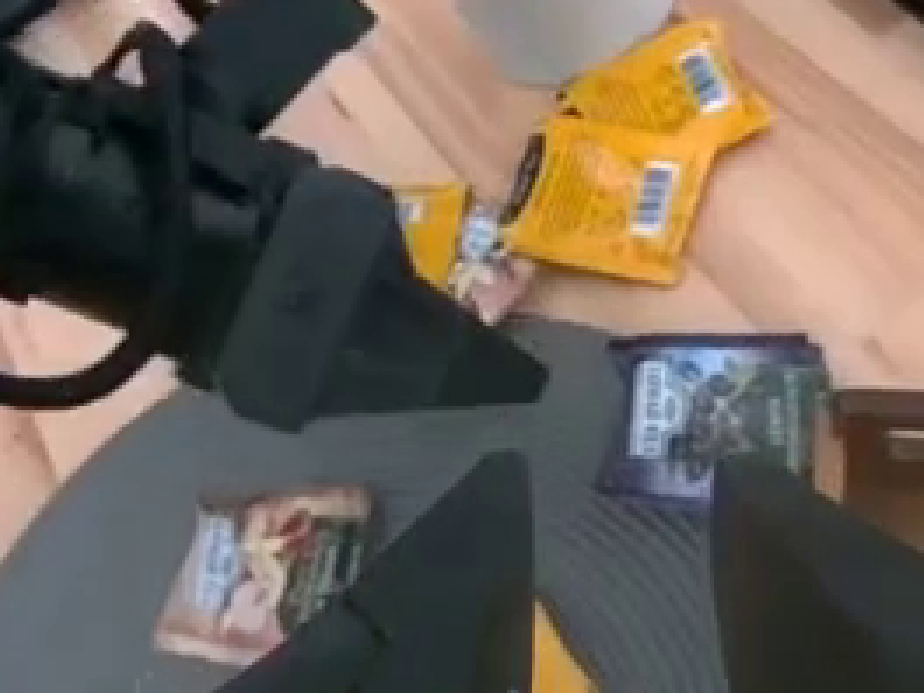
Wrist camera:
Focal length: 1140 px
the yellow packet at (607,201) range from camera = 43.6 cm.
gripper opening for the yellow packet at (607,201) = 7.0 cm.
